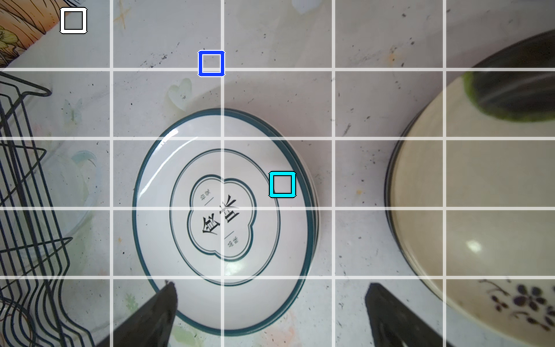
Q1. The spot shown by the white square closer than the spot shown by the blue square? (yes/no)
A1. No

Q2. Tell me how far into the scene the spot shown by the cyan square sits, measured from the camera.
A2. Close to 16.1 centimeters.

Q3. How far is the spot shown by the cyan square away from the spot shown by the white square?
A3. About 37.6 centimeters.

